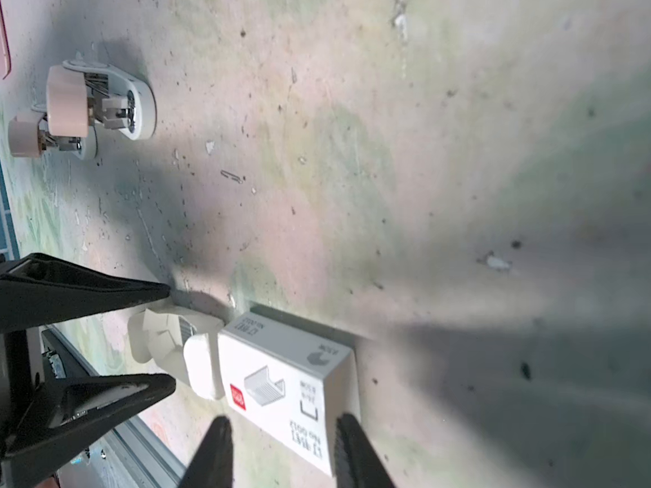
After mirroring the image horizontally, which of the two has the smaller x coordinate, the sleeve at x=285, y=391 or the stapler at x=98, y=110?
the sleeve
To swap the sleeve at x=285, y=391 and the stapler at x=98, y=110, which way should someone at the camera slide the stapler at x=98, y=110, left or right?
right
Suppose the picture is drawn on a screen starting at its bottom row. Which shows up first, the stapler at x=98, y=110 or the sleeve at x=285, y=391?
the sleeve
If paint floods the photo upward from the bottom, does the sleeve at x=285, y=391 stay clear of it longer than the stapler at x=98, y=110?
no
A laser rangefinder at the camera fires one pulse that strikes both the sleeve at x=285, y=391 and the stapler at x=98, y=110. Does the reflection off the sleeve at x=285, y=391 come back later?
no
